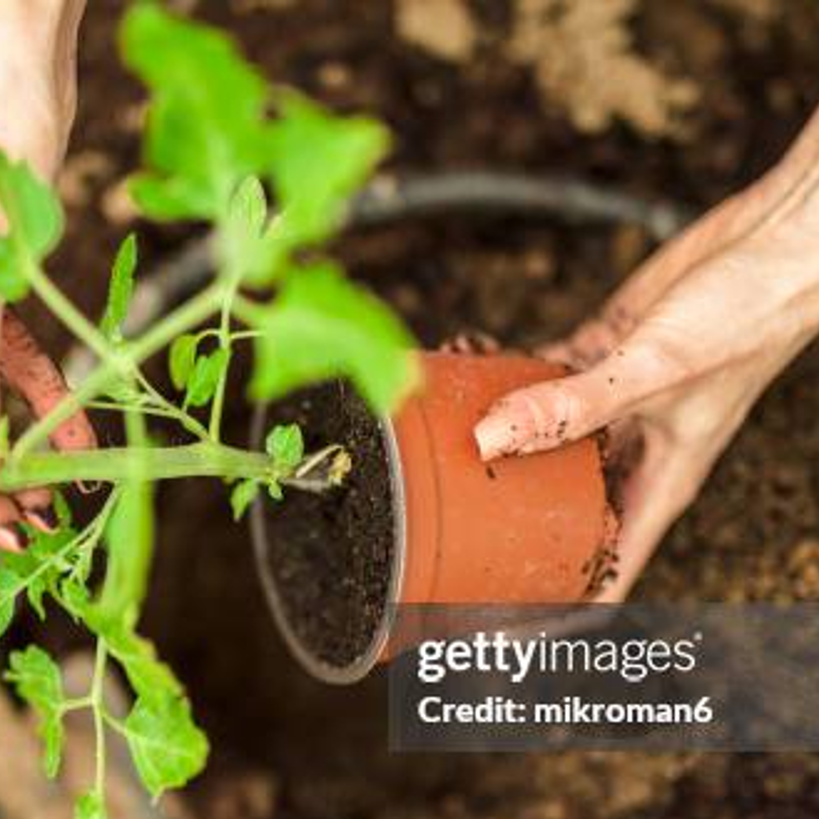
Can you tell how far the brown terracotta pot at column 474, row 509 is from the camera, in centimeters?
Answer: 59.6cm
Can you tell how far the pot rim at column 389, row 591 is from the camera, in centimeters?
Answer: 60.2cm
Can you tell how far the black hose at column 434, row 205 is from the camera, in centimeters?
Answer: 81.5cm
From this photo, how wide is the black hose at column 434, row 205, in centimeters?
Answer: 1.7cm
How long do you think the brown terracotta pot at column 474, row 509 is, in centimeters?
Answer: 12.2cm
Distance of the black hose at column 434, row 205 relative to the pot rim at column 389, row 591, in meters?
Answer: 0.264m
